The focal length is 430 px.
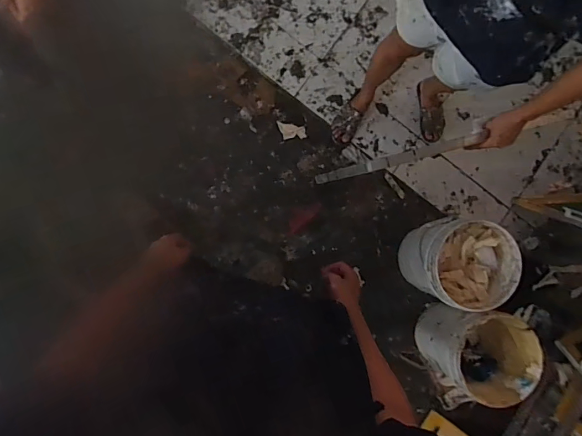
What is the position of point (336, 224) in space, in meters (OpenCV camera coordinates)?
(0.177, 0.027, 1.703)

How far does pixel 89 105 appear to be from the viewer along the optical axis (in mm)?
1574

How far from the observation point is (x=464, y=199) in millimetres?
1759

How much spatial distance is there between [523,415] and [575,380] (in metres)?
0.238

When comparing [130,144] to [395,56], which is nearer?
[395,56]

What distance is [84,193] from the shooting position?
1.667m

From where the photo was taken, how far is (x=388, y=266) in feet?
5.685

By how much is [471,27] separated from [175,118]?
1090 millimetres

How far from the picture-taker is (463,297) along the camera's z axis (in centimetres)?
146.1

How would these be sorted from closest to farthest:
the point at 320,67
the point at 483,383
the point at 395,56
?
the point at 395,56
the point at 483,383
the point at 320,67

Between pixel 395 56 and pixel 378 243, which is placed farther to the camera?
pixel 378 243

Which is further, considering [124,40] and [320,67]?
[320,67]

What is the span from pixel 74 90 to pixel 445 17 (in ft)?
4.146

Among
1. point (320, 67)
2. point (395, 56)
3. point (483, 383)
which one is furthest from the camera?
point (320, 67)

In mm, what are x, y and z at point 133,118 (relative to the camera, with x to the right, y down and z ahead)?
(-582, -367, 1602)

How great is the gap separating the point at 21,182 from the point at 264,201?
91.6 centimetres

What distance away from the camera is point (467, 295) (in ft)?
4.799

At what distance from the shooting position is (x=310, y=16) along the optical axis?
1.682m

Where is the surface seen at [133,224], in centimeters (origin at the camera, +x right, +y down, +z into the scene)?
(-61.1, 2.5, 167.4)

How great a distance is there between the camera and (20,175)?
1.625 m

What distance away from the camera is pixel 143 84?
1.583 metres

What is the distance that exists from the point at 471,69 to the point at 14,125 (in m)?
1.530

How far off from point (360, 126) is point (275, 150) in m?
0.345
